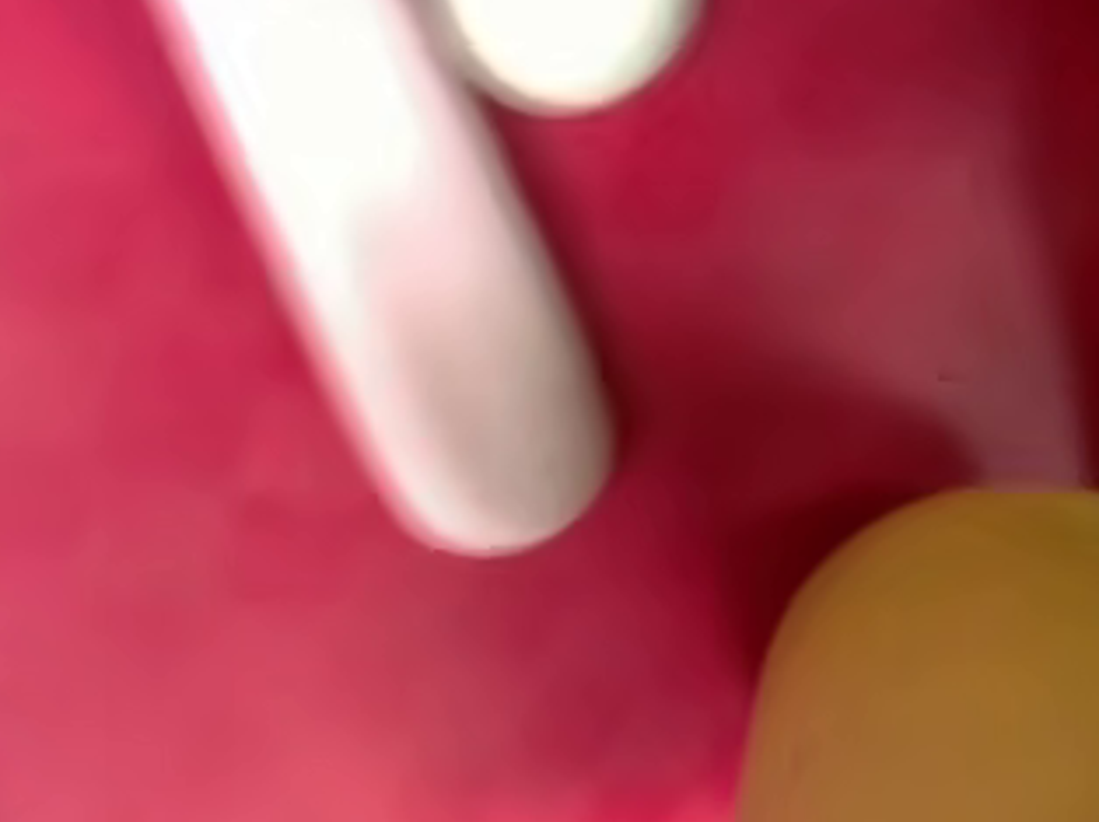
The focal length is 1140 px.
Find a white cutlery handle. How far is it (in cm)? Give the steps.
Pixel: (418, 320)
Opposite edges: (271, 268), (507, 161)
Size in the image = √((507 − 271)² + (268 − 161)²) = 259 px
Physical size ≈ 2.2 cm
Depth = focal length × physical size / size in the image = 1140 × 2.2 / 259 = 9.7 cm
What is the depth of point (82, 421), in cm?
10.2
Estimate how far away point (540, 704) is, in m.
0.13
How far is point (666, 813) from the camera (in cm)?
14.7
